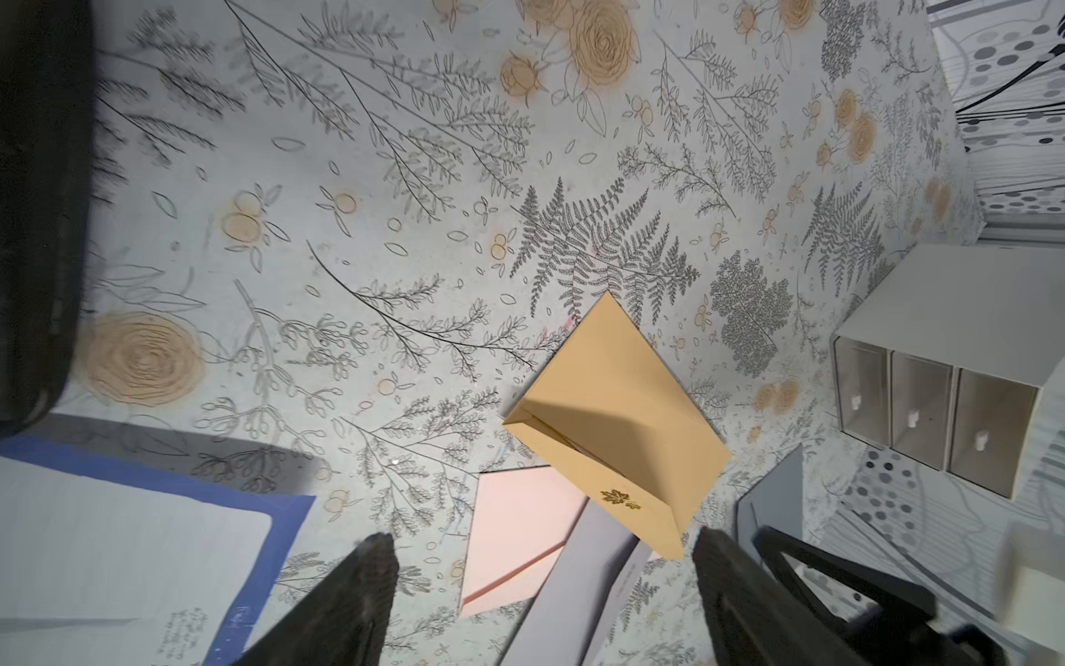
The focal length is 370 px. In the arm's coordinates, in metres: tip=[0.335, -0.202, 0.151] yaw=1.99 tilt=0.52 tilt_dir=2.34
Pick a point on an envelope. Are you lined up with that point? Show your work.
Envelope: at (608, 417)
Going straight down, the gripper lands at: (423, 362)
Gap right in the image: about 0.128 m
Gap up in the image: about -0.060 m
Image right, in the arm's axes = (cos(yaw), sin(yaw)) = (cos(1.99), sin(1.99)) = (-0.407, 0.913)
Image up, in the arm's axes = (-sin(yaw), cos(yaw)) = (-0.913, -0.407)
Move = gap right * image right + gap up * image up = 0.128 * (-0.407, 0.913) + (-0.060) * (-0.913, -0.407) = (0.003, 0.141) m
Goal = tip + move = (0.335, -0.202) + (0.003, 0.141) = (0.338, -0.061) m
Length of the move = sqrt(0.003^2 + 0.141^2) = 0.141 m
Lined up (within 0.02 m)? 0.141 >= 0.02, so no
